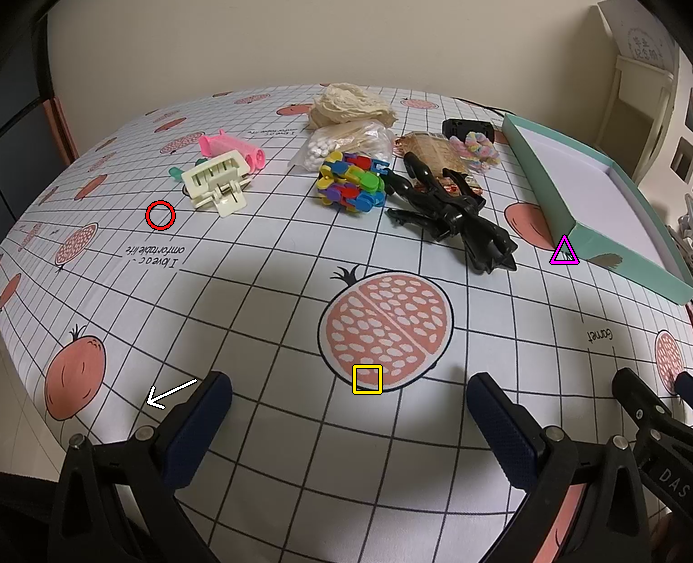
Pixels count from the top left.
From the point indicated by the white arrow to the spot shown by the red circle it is 6.5 inches.
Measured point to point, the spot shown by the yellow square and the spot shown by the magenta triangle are 7.0 inches apart.
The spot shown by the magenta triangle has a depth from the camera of 6.4 inches.
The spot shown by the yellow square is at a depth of 4.5 inches.
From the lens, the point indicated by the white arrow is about 4.0 inches away.
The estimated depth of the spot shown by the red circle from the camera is 7.8 inches.
